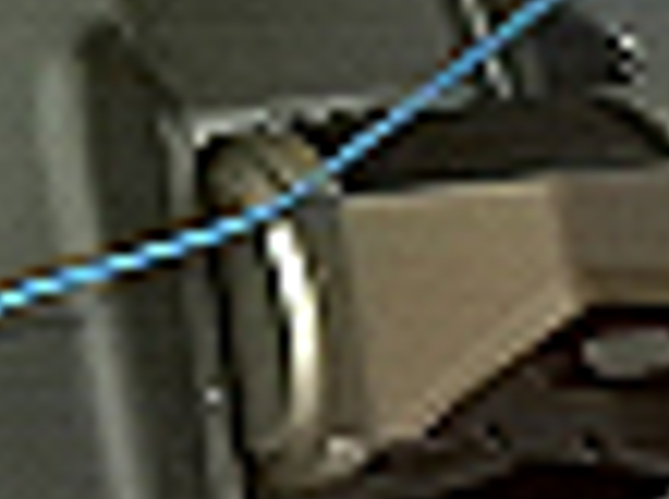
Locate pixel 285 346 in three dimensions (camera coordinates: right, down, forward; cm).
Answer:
(-1.6, 3.1, 35.9)

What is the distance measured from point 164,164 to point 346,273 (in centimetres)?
9.7

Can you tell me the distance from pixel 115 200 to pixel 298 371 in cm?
10.8

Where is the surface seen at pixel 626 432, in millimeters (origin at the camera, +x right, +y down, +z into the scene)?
(69, 44, 304)

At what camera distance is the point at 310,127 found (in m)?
0.409

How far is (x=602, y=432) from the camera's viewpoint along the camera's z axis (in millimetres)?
310

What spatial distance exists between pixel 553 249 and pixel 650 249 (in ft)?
0.085

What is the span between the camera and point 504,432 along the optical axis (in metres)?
0.330

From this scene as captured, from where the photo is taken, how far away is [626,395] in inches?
11.87

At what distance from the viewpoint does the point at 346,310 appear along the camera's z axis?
34.7 centimetres

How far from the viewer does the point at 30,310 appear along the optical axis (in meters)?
0.396

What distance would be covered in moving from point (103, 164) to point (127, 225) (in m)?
0.025

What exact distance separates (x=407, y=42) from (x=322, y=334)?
211 mm

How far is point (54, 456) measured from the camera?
40.2cm

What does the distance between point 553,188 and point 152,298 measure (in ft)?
0.566

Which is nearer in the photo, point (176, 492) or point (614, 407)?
point (614, 407)

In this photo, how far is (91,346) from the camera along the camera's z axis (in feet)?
1.354

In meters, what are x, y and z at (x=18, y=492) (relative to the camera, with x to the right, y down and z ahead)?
(-0.114, 0.089, 0.396)

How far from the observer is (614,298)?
11.66 inches
